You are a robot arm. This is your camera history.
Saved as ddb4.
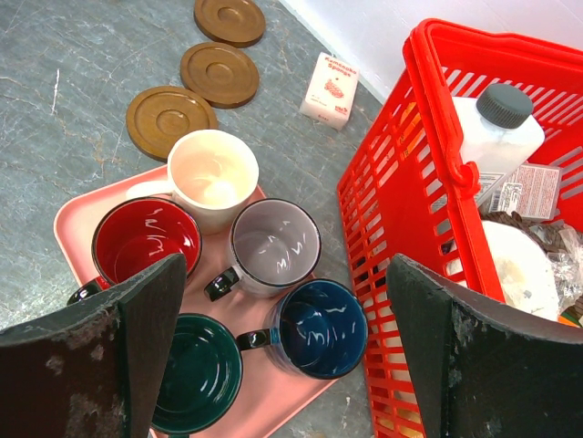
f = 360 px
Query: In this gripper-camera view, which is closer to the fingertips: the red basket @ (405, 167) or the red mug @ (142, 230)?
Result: The red basket
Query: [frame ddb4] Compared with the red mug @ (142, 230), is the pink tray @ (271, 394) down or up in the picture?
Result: Down
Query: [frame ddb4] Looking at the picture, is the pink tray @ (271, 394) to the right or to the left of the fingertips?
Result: Left
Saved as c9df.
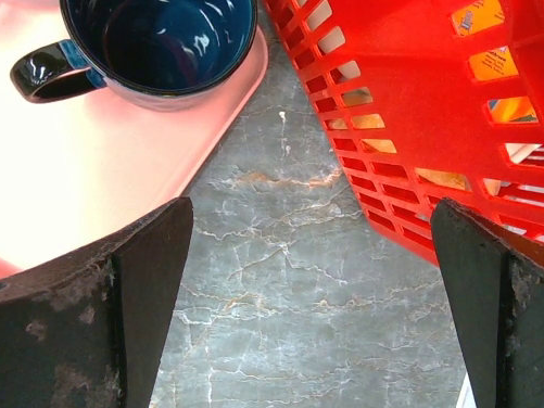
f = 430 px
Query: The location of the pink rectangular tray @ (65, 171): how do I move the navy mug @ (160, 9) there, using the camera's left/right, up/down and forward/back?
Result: Left 52 millimetres / down 105 millimetres / back 16 millimetres
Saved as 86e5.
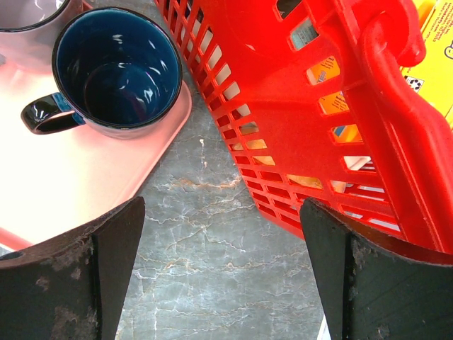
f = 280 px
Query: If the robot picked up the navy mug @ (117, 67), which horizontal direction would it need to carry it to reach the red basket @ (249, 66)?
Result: Right
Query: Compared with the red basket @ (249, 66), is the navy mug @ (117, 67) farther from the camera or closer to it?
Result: Farther
